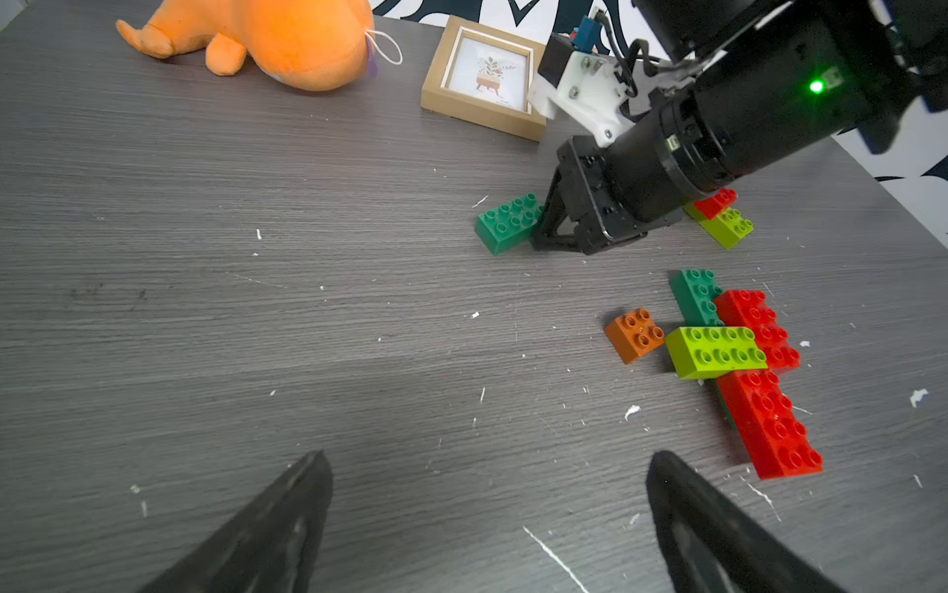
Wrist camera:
Question: how much sideways and how much vertical for the gripper to target the dark green lego brick @ (508, 223)
Answer: right: 23 mm / up: 2 mm

Question: How far must the end effector move forward until its tips are level with the loose orange-brown square brick @ (634, 335)?
Answer: approx. 151 mm

Question: How far ahead, along the approach direction, is the lime brick @ (716, 352) from the gripper fingers?
Answer: approx. 131 mm

Question: What forward advance puts the fingertips level with the dark green lego brick @ (508, 223)?
Answer: approx. 221 mm

